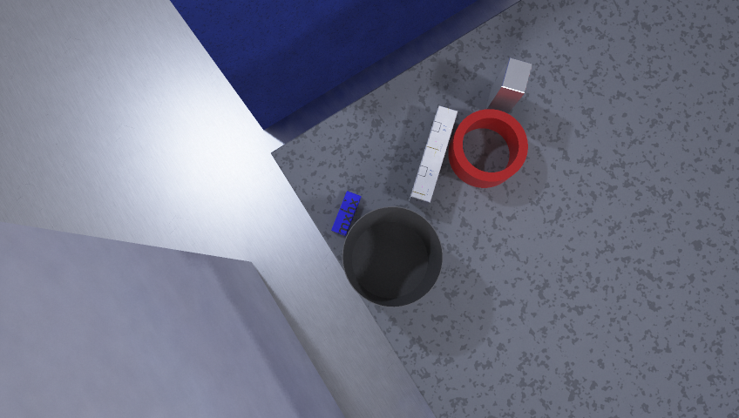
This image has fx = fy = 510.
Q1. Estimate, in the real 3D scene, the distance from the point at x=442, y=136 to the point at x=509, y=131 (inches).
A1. 4 inches.

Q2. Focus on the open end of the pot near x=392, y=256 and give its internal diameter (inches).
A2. 5 inches.

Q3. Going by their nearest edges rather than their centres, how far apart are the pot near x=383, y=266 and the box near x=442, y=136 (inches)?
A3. 1 inch.

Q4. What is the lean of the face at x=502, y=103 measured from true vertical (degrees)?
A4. 0 degrees.

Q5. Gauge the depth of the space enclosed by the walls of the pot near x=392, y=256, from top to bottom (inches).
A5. 4 inches.

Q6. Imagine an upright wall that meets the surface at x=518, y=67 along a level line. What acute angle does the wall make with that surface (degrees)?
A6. 90 degrees.

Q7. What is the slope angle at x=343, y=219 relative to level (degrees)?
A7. 0 degrees.

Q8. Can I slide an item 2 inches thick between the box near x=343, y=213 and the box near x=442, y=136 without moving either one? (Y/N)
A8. Y.

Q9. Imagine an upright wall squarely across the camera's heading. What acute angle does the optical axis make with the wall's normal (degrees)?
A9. 82 degrees.

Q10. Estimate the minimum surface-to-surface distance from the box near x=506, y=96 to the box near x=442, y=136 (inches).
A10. 2 inches.

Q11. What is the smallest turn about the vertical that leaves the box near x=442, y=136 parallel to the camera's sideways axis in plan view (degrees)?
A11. 72 degrees.

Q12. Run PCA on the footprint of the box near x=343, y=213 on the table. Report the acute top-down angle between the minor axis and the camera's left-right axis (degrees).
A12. 23 degrees.

